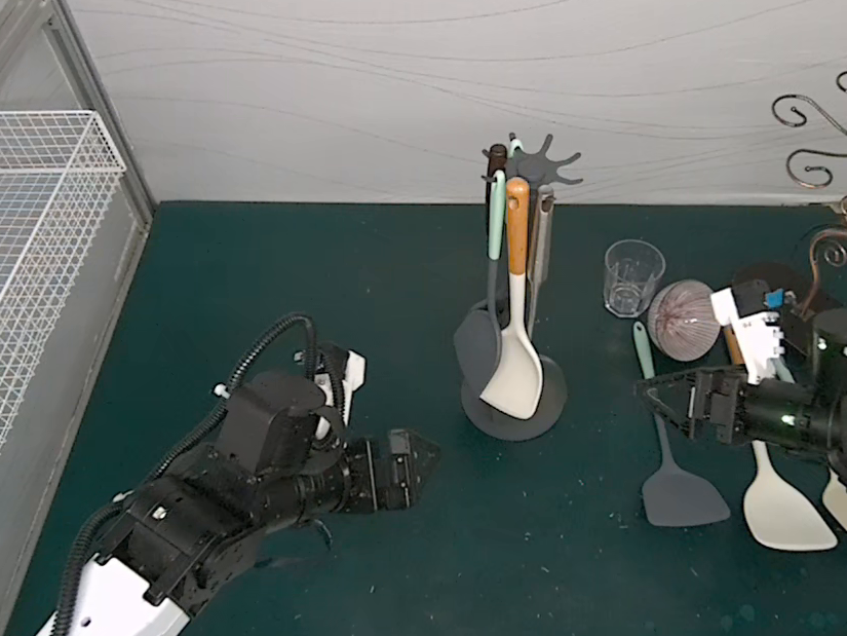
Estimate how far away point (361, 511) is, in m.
0.634
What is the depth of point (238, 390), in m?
0.543
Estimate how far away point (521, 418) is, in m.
0.907
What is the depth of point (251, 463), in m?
0.533
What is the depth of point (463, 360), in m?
0.936
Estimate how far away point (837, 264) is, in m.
0.983
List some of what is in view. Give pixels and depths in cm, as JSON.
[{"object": "steel turner metal handle", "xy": [542, 210], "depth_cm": 70.6}, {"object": "clear drinking glass", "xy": [633, 265], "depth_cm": 110.4}, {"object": "grey utensil rack stand", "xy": [538, 167], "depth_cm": 71.5}]
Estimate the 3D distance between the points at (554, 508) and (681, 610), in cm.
18.0
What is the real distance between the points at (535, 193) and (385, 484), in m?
0.290
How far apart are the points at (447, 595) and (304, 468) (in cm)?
36.7
